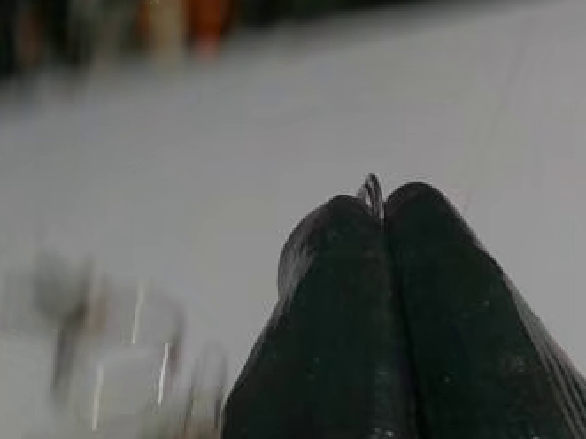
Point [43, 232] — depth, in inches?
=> 11.5 in
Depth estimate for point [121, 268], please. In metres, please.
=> 0.269 m
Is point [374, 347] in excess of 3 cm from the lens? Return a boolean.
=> true
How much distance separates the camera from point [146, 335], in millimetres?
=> 237 mm
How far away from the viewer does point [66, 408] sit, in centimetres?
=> 21.3 cm
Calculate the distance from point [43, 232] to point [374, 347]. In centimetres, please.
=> 25.3 cm
